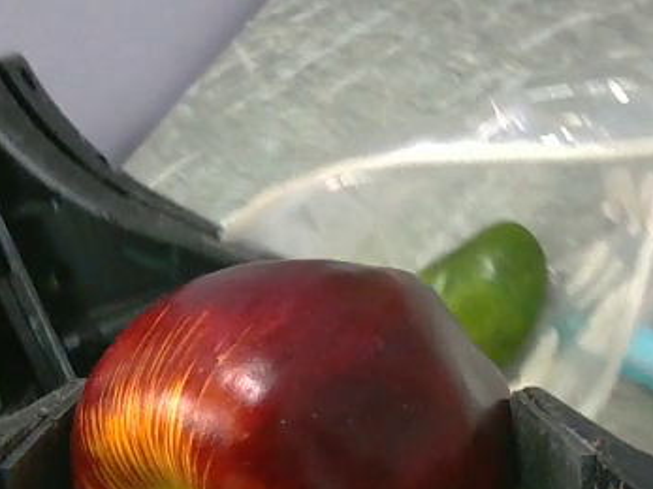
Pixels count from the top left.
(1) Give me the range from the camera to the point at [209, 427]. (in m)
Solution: 0.099 m
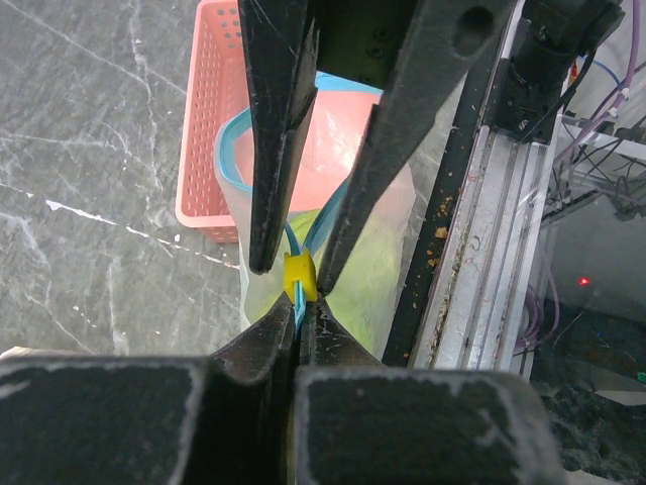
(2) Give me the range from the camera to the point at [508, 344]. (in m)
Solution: 0.388 m
